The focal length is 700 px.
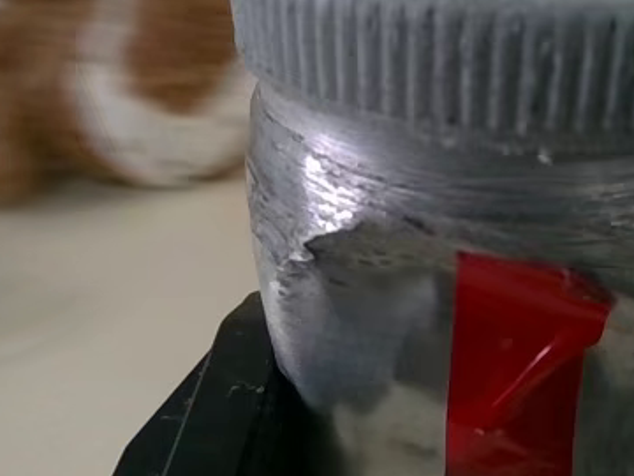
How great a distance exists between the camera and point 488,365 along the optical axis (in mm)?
55

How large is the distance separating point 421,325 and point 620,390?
0.017m

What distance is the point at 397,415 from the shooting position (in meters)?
0.060

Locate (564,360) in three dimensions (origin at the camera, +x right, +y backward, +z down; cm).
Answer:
(2.0, -5.3, 1.0)

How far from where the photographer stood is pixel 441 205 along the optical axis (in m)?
0.053

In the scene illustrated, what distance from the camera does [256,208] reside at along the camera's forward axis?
65 millimetres

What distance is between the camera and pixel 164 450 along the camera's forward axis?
0.064 metres

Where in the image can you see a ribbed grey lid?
(538, 4)

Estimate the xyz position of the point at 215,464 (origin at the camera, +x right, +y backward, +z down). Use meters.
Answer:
(-0.009, -0.062, 0.020)

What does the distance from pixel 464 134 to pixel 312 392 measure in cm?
2.9

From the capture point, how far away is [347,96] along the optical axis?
0.174 ft

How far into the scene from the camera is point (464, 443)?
58 millimetres

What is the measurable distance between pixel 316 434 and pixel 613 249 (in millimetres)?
34

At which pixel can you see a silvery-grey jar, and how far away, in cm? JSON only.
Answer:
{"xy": [520, 397], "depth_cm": 5.5}

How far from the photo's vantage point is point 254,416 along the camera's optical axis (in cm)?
6.5

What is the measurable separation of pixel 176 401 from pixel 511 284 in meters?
0.035
